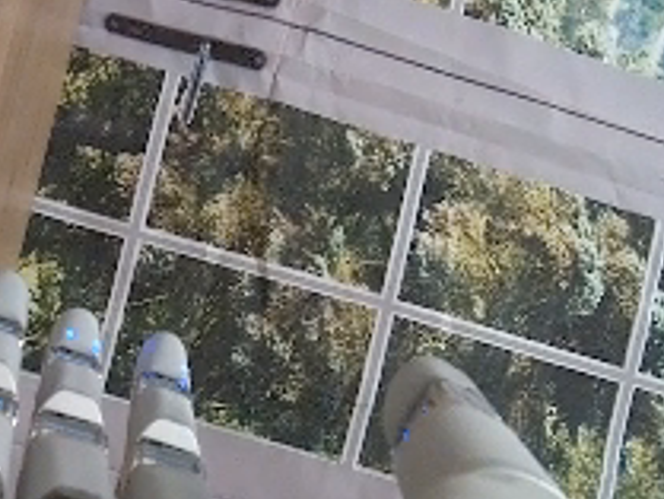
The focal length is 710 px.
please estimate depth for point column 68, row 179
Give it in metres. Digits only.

0.51

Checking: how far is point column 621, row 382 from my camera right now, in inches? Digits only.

24

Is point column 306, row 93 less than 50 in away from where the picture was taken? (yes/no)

yes

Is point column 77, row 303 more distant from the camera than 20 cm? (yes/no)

yes

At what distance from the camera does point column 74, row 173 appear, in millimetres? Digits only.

511

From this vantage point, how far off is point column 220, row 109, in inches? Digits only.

21

